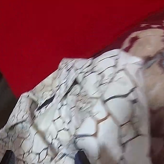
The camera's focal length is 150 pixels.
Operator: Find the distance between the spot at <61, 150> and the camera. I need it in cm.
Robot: Depth: 21.2 centimetres.
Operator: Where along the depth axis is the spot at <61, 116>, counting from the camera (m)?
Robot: It's roughly 0.255 metres from the lens.
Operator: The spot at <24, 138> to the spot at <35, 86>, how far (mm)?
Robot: About 167 millimetres, straight-line.
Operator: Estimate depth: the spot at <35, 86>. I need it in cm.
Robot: I'd say 40.9 centimetres.
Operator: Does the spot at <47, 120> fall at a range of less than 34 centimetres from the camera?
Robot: Yes.
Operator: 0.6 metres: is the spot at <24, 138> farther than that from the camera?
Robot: No.
